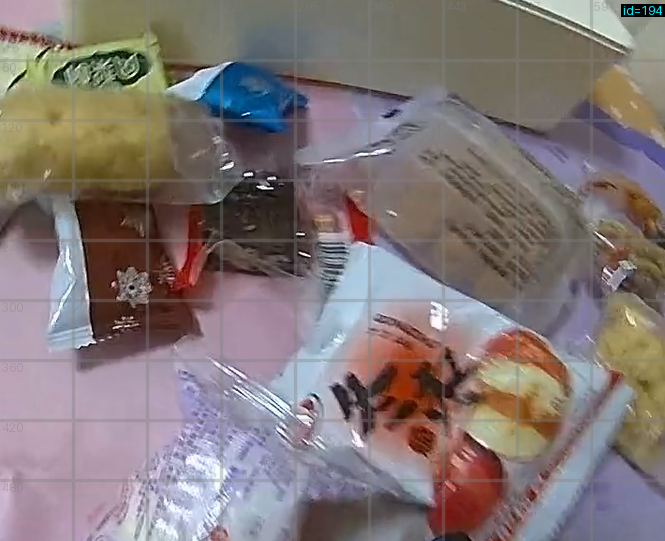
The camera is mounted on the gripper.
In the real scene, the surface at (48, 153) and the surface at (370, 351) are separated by 14 centimetres, point to point.
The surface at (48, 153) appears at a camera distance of 19 centimetres.
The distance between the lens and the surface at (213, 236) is 23 centimetres.
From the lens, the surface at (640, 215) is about 35 centimetres away.
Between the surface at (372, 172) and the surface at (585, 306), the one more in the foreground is the surface at (372, 172).
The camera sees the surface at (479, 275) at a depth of 25 centimetres.
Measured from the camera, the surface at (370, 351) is 20 centimetres away.
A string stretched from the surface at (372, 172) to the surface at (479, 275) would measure 6 centimetres.
